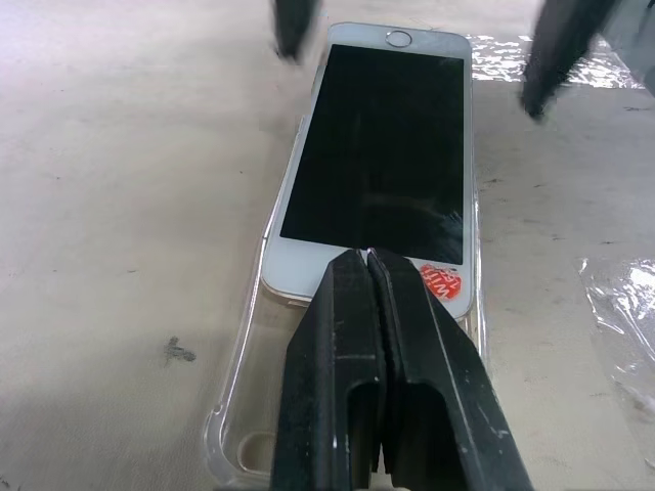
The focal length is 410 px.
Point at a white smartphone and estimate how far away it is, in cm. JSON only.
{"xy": [379, 176], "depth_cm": 12.0}
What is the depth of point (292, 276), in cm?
10.2
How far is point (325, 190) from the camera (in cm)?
11.8
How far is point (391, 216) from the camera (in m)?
0.113
